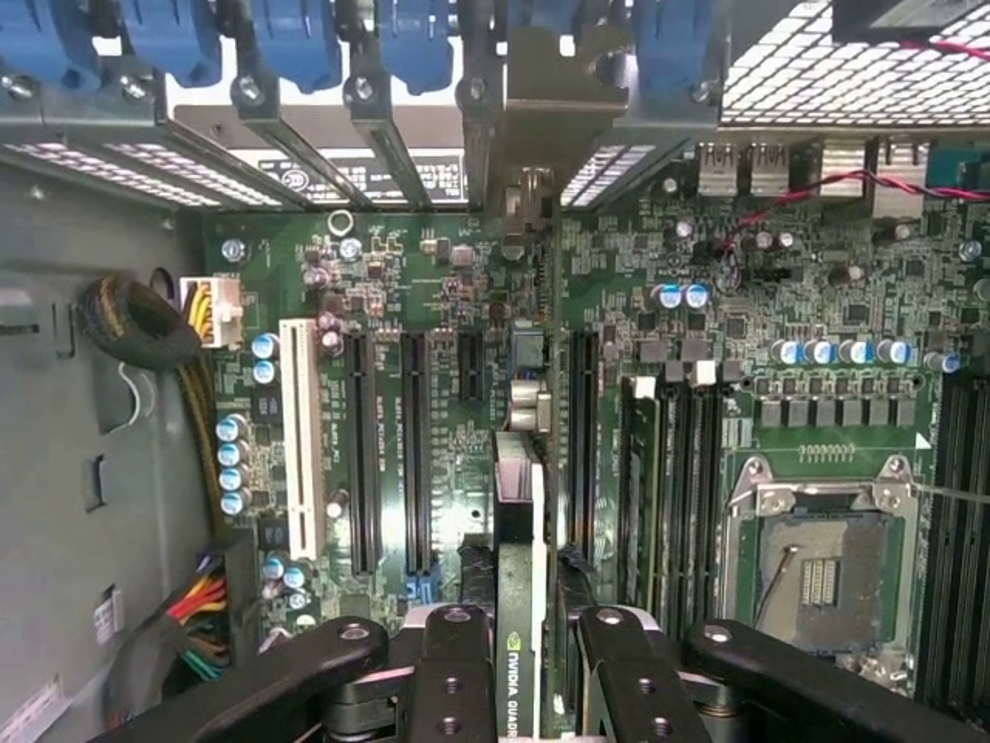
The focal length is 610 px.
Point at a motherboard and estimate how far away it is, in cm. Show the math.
Location: (727, 403)
Edges: (218, 415), (936, 447)
Apparent size = sqrt((936 - 218)^2 + (447 - 415)^2) = 719 px
Physical size: about 27.4 cm
Distance from the camera = focal length * physical size / apparent size = 610 * 27.4 / 719 = 23.2 cm
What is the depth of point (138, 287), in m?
0.17
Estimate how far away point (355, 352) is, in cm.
21.6
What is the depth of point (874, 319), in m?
0.23
